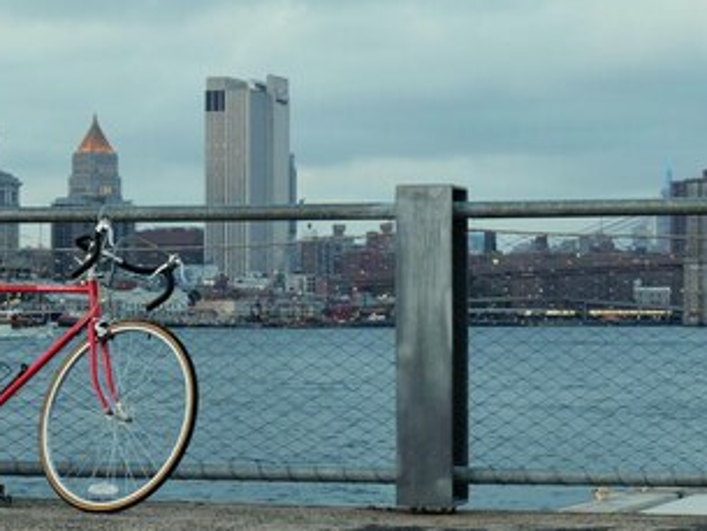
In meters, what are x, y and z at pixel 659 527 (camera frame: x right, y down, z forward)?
(1.08, 0.92, 6.33)

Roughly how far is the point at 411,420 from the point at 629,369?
1.60 metres

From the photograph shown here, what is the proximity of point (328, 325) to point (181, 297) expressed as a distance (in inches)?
29.5

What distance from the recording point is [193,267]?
7711 mm

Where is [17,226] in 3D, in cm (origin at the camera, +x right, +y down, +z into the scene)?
(-140, -16, 767)

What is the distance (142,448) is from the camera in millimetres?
7057

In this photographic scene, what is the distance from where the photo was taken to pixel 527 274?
7500 millimetres

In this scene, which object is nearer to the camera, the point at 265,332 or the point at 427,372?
the point at 427,372

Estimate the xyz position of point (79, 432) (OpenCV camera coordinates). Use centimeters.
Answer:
(-106, 65, 714)

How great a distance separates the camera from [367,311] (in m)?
7.35

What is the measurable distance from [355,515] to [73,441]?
3.84 feet

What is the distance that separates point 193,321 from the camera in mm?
7706

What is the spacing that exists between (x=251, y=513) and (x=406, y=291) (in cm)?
103

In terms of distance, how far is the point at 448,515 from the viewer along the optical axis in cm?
688

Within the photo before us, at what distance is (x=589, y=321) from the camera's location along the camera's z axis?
8.21m

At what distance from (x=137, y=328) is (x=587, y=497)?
19.0 m

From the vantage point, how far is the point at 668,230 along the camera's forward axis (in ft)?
24.5

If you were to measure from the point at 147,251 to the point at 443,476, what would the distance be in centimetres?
164

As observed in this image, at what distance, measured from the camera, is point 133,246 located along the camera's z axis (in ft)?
24.8

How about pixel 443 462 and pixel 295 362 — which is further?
pixel 295 362

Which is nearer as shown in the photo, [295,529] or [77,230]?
[295,529]
